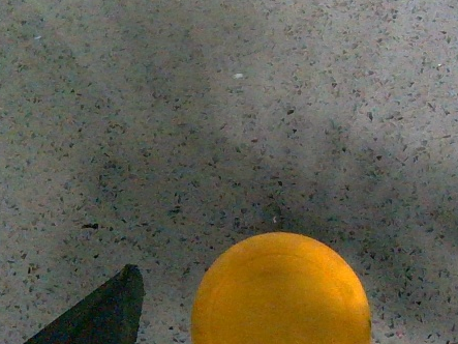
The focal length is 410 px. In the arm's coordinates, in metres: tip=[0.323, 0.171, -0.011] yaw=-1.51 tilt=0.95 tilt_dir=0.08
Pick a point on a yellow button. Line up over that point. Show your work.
Yellow button: at (281, 326)
Spot straight below the gripper: (305, 281)
Error right in the image ~ -0.006 m
Error up in the image ~ -0.013 m
Image right, in the arm's axes = (cos(yaw), sin(yaw)) = (cos(-1.51), sin(-1.51)) = (0.061, -0.998)
Image up, in the arm's axes = (-sin(yaw), cos(yaw)) = (0.998, 0.061)
Move = error right * image right + error up * image up = -0.006 * (0.061, -0.998) + (-0.013) * (0.998, 0.061) = (-0.013, 0.005) m
New position = tip + move = (0.323, 0.171) + (-0.013, 0.005) = (0.310, 0.176) m
Distance to move = sqrt((-0.013)**2 + 0.005**2) = 0.014 m
Already lined up (within 0.02 m)? 0.014 < 0.02, so yes
